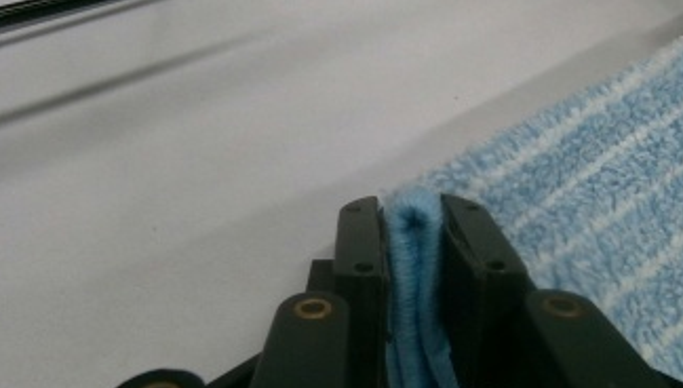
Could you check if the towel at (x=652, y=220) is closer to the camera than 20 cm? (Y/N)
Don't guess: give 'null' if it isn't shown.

Y

